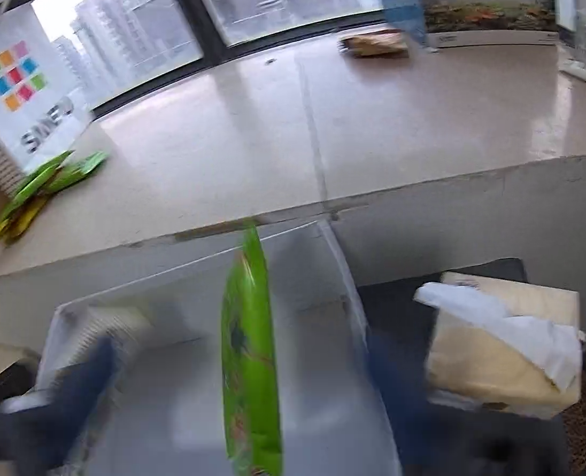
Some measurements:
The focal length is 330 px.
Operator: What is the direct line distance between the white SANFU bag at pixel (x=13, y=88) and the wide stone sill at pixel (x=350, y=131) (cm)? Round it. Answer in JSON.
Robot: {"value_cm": 68}
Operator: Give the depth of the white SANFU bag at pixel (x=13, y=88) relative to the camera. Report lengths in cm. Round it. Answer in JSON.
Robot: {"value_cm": 45}
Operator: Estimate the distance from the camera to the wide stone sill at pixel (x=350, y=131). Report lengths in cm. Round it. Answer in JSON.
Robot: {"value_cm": 32}
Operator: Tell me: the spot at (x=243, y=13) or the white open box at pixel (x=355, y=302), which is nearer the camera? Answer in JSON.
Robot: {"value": "white open box at pixel (x=355, y=302)"}
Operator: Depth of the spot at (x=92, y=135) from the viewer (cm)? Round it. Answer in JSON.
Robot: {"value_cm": 61}
